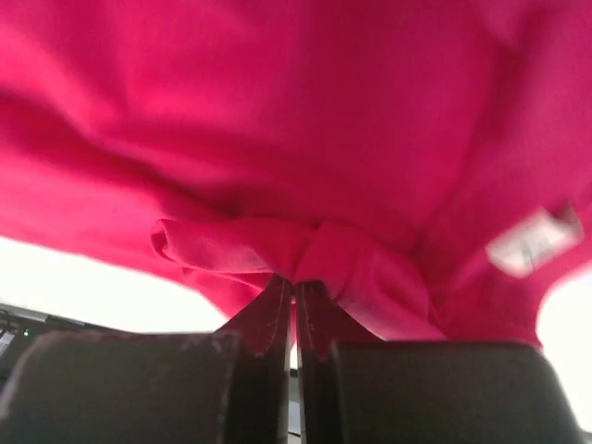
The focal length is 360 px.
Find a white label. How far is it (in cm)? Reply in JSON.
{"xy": [543, 236], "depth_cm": 11.9}
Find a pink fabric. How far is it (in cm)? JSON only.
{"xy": [213, 145], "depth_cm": 12.9}
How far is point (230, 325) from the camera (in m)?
0.085
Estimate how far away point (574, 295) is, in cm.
16.2
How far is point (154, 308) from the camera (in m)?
0.338
